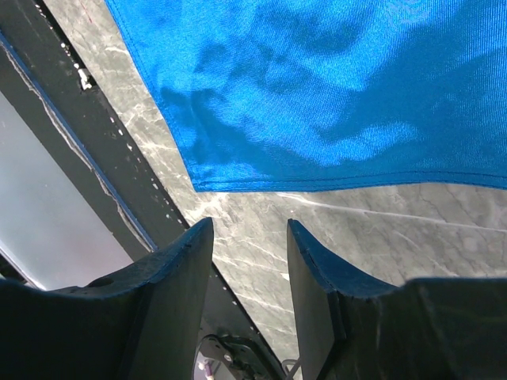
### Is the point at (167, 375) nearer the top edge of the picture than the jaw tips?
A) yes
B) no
B

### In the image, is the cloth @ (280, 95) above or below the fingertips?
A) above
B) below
A

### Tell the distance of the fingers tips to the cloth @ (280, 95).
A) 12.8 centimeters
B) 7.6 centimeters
B

